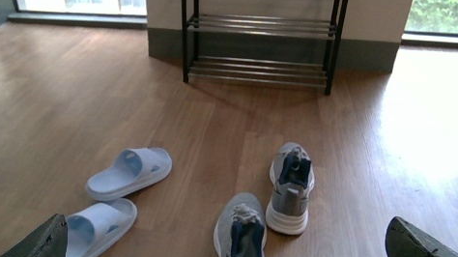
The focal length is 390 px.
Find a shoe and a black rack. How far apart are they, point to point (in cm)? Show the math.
Shoe: pixel (293, 177), depth ≈ 73.3 cm
Black rack: pixel (299, 72), depth ≈ 142.5 cm
Offset across the image ≈ 37.7 cm
Depth offset = 142.5 - 73.3 = 69.2 cm
Total distance = √(offset across the image² + depth offset²) = √(37.7² + 69.2²) = 78.8 cm
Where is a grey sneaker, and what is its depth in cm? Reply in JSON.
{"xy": [241, 228], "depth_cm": 57.7}
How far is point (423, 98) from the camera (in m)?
1.265
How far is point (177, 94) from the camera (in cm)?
128.0
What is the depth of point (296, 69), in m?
1.460
